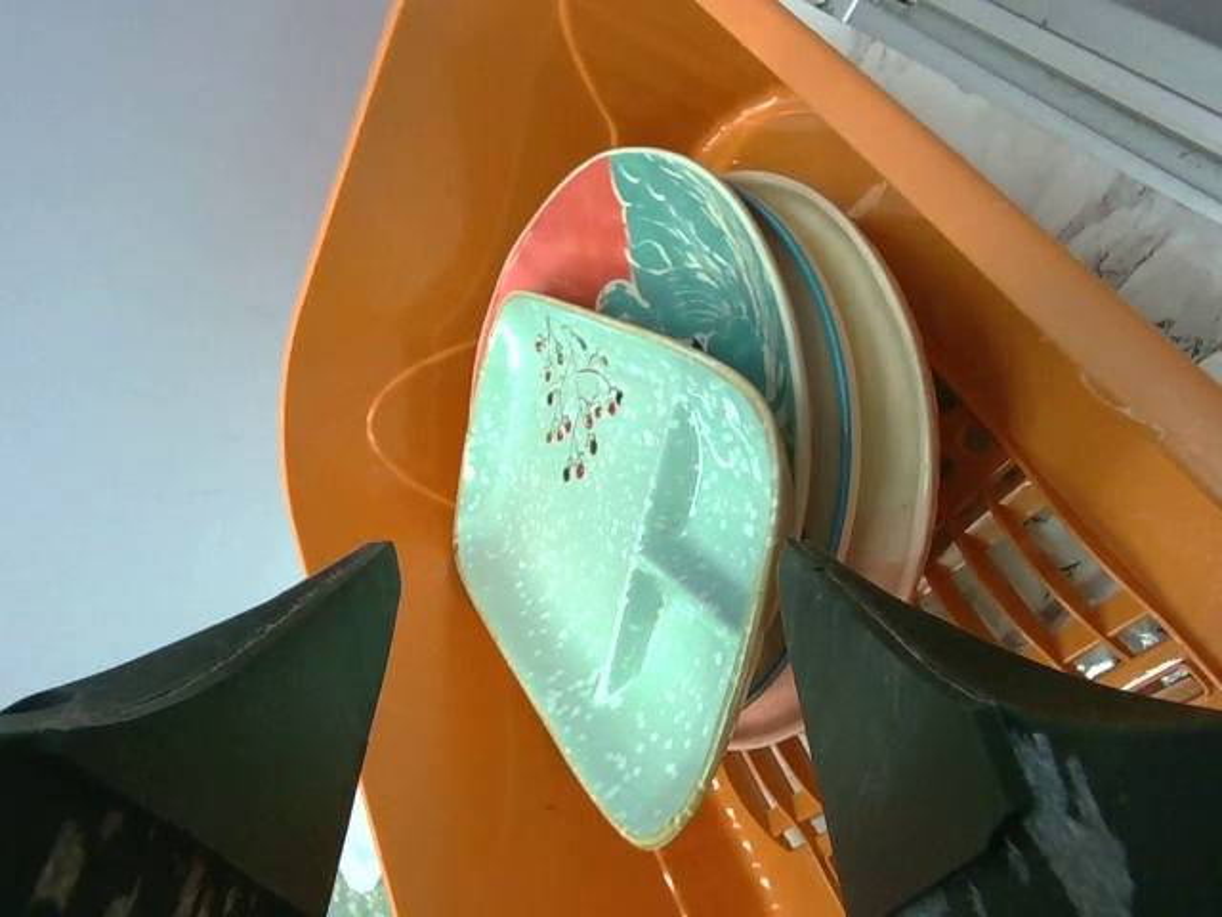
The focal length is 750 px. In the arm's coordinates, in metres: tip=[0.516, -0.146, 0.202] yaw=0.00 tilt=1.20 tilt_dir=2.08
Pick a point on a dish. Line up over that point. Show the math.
Dish: at (617, 583)
Going straight down, the gripper lands at: (752, 553)
Error right in the picture ≈ -0.075 m
Error up in the picture ≈ -0.012 m
Picture right, in the arm's axes = (cos(yaw), sin(yaw)) = (cos(0.00), sin(0.00)) = (1.000, 0.000)
Picture up, in the arm's axes = (-sin(yaw), cos(yaw)) = (0.000, 1.000)
Move = error right × picture right + error up × picture up = -0.075 × (1.000, 0.000) + (-0.012) × (0.000, 1.000) = (-0.075, -0.012) m
Goal = tip + move = (0.516, -0.146) + (-0.075, -0.012) = (0.441, -0.158) m
Distance to move = √((-0.075)² + (-0.012)²) = 0.076 m
Lined up already (within 0.02 m)? 0.076 ≥ 0.02, so no
